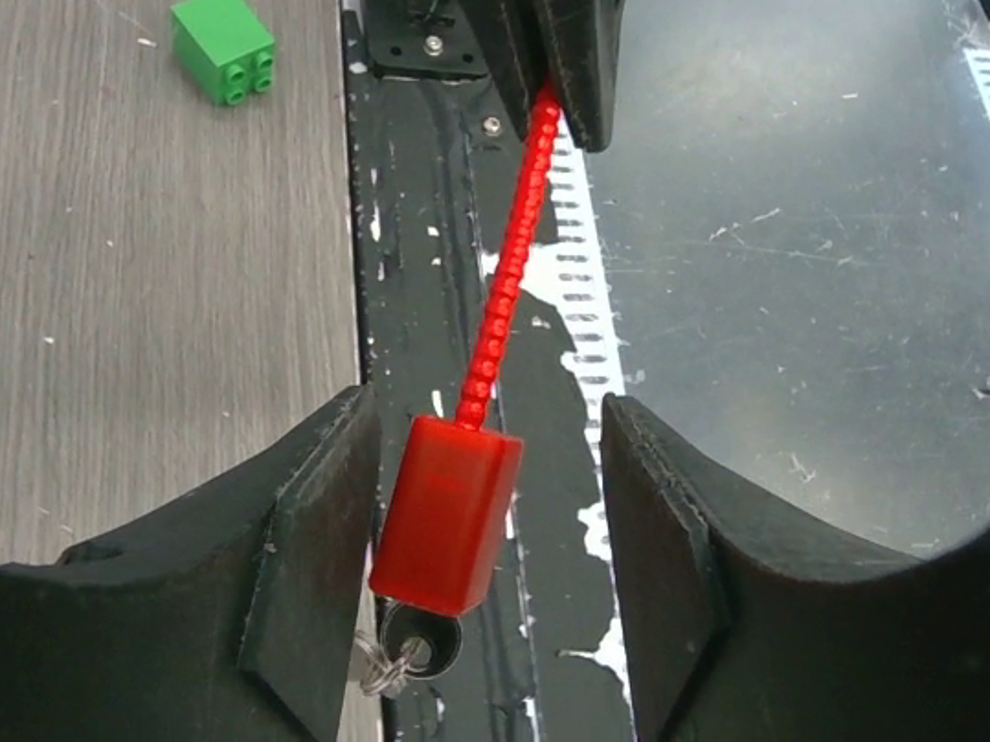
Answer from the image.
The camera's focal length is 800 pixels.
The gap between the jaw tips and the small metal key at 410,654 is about 4.6 centimeters.
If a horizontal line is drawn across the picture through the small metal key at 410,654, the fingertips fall above it.
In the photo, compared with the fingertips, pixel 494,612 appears lower.
